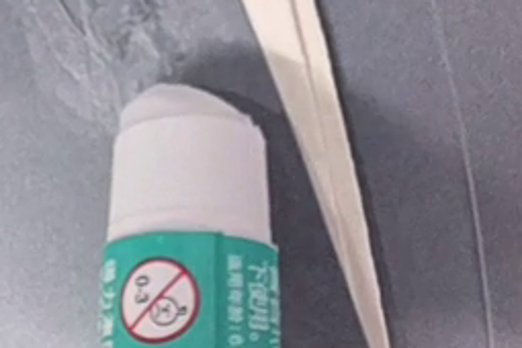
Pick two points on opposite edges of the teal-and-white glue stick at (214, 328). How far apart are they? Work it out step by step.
Actual size ≈ 2.1 cm
Edge pixels: (101, 328), (277, 328)
Apparent size = 277 − 101 = 176 px
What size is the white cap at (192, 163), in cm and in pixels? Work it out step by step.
Actual size ≈ 2.0 cm
Edge pixels: (114, 162), (265, 164)
Apparent size = √((265 − 114)² + (164 − 162)²) = 151 px
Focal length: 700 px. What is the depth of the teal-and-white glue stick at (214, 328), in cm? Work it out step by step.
Distance = focal length × actual size / apparent size = 700 × 2.1 / 176 = 8.4 cm
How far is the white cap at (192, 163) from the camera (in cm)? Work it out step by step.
Distance = focal length × actual size / apparent size = 700 × 2.0 / 151 = 9.3 cm
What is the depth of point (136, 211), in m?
0.08
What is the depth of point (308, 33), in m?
0.10
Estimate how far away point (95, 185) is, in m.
0.11
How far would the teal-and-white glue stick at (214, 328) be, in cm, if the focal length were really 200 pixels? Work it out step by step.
Distance = focal length × actual size / apparent size = 200 × 2.1 / 176 = 2.4 cm
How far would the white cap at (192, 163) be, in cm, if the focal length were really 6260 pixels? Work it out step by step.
Distance = focal length × actual size / apparent size = 6260 × 2.0 / 151 = 82.9 cm
